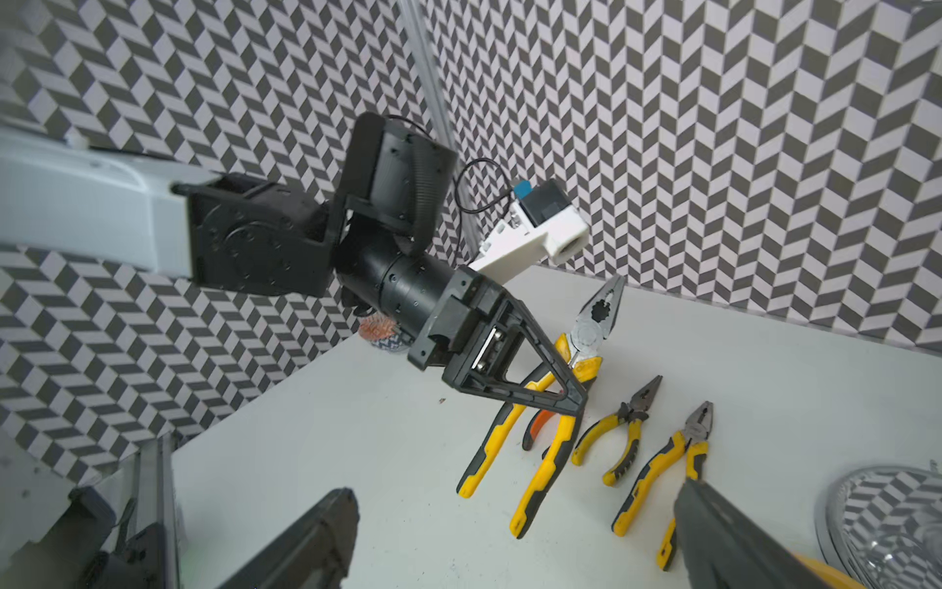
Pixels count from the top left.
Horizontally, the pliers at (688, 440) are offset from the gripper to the right.
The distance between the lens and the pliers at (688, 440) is 34.0 cm.
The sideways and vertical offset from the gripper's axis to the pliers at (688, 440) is 19.7 cm to the right and 17.8 cm down.
